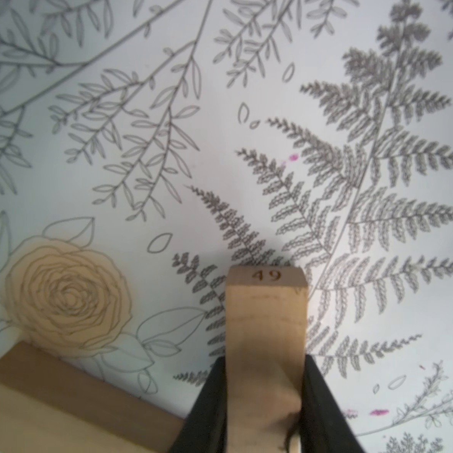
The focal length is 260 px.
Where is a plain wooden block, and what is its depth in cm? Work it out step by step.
Pixel: (265, 291)
Edges: (225, 359), (304, 359)
Apparent span = 304 - 225 = 79 px
Real span ≈ 2.5 cm
Depth = focal length × real span / apparent span = 260 × 2.5 / 79 = 8.2 cm
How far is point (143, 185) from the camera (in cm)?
7.9
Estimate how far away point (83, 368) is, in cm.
9.2
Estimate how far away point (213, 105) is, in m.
0.07
